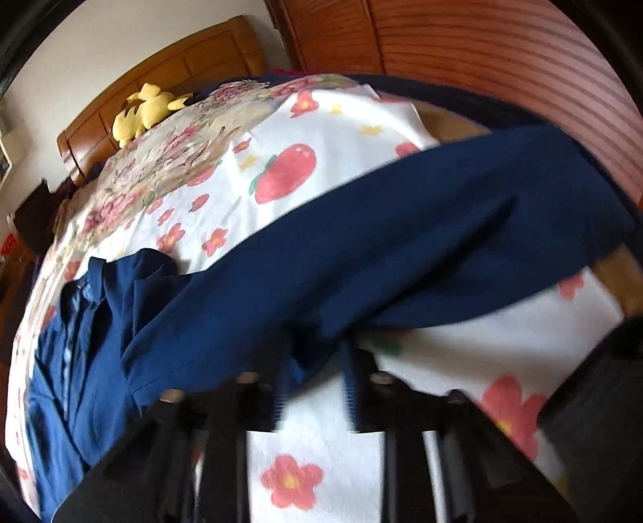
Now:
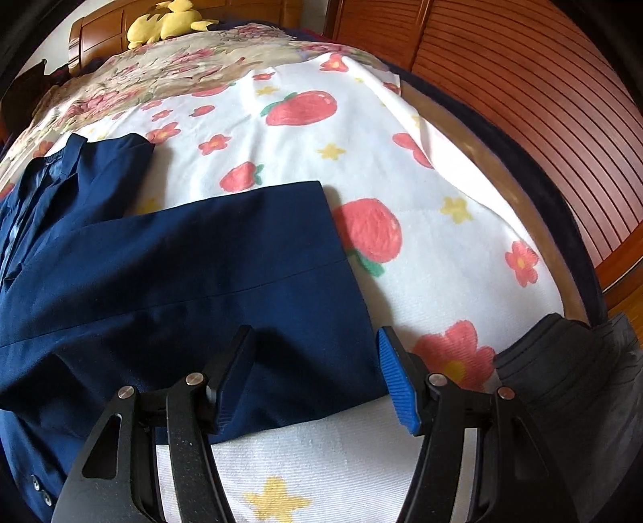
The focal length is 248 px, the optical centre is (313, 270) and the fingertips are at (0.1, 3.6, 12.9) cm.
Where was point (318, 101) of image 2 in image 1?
[297, 158]
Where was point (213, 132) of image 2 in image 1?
[212, 226]
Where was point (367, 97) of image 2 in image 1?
[342, 130]
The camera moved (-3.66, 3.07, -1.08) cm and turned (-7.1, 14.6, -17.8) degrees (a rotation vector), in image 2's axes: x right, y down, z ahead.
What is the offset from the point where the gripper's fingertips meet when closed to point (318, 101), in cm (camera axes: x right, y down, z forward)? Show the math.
In image 1: (297, 158)
Lens distortion: large, but it has little effect on this depth
With the camera's turn undone = (297, 158) rotated by (7.1, -14.6, 17.8) degrees = (273, 105)
Disparity in x = 273 − 318 = -45 px
Pixels from centre = 273 − 313 = -40 px
Depth = (focal length × move right − pixels from centre × move ahead) / disparity = (248 × (-3.66) − (-40) × (-1.08)) / (-45) = (-907.68 − 43.2) / (-45) = -950.88 / (-45) = 21.1 cm
Right of the camera ≈ 0.5 cm
Down from the camera ≈ -17.3 cm
Offset = (right, down, depth) − fingertips = (0.5, -17.3, 21.1) − (0.1, 3.6, 12.9) = (0.4, -20.9, 8.2) cm
Between the fingers? no
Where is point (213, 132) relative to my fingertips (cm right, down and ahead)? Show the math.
In image 1: (212, 226)
Lens distortion: too large to triangulate
Depth ≈ 22.0 cm
Right of the camera ≈ -10.8 cm
Down from the camera ≈ -14.9 cm
Offset = (right, down, depth) − fingertips = (-10.8, -14.9, 22.0) − (0.1, 3.6, 12.9) = (-10.9, -18.5, 9.1) cm
Between the fingers? no
